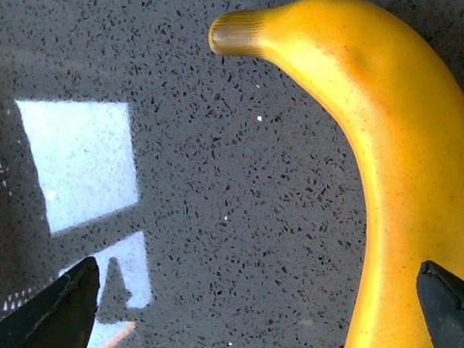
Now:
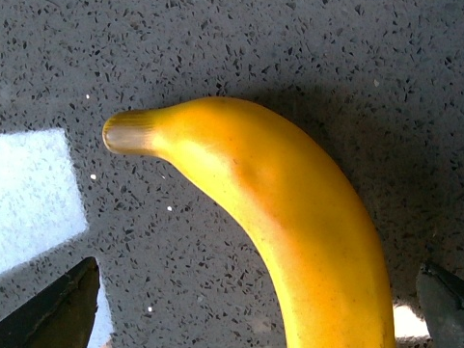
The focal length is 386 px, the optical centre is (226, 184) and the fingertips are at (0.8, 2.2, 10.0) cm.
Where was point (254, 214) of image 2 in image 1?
[358, 102]
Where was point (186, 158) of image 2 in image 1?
[292, 51]
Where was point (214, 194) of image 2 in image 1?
[317, 86]
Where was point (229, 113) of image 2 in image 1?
[344, 3]
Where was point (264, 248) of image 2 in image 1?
[362, 140]
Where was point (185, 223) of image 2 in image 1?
[273, 133]
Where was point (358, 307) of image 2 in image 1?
[456, 206]
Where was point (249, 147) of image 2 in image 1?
[362, 34]
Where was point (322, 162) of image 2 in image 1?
[435, 56]
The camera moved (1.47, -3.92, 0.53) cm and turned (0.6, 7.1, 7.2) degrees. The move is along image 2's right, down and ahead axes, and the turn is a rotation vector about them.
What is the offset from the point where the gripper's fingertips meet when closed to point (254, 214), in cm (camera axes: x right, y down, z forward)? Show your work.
Same point in image 1: (358, 102)
Lens distortion: small
Corrected for the turn = (358, 102) rotated by (-0.6, -7.1, -7.2) degrees = (296, 96)
Parallax in y = 96 - 214 = -118 px
Pixels from centre = 96 - 184 = -88 px
Depth = (focal length · move down - pixels from centre · move ahead) / parallax = (386 · (-3.92) - (-88) · 0.53) / (-118) = (-1513.12 - (-46.64)) / (-118) = -1466.48 / (-118) = 12.4 cm
Right of the camera = (x - centre x) · depth / focal length = (254 - 226) · 12.4 / 386 = 0.9 cm
Down from the camera = (y - centre y) · depth / focal length = (214 - 184) · 12.4 / 386 = 1.0 cm
From the fingertips = (right, down, depth) - fingertips = (0.9, 1.0, 12.4) - (0.8, 2.2, 10.0) = (0.1, -1.2, 2.4) cm
Is that point where the fingertips would close? no
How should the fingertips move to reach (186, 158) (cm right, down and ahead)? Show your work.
Same point in image 1: (292, 51)
Lens distortion: small
Corrected for the turn = (292, 51) rotated by (-0.6, -7.1, -7.2) degrees = (227, 53)
Parallax in y = 53 - 158 = -105 px
Pixels from centre = 53 - 184 = -131 px
Depth = (focal length · move down - pixels from centre · move ahead) / parallax = (386 · (-3.92) - (-131) · 0.53) / (-105) = (-1513.12 - (-69.43)) / (-105) = -1443.69 / (-105) = 13.7 cm
Right of the camera = (x - centre x) · depth / focal length = (186 - 226) · 13.7 / 386 = -1.4 cm
Down from the camera = (y - centre y) · depth / focal length = (158 - 184) · 13.7 / 386 = -0.9 cm
From the fingertips = (right, down, depth) - fingertips = (-1.4, -0.9, 13.7) - (0.8, 2.2, 10.0) = (-2.2, -3.1, 3.7) cm
Is that point where the fingertips would close? no
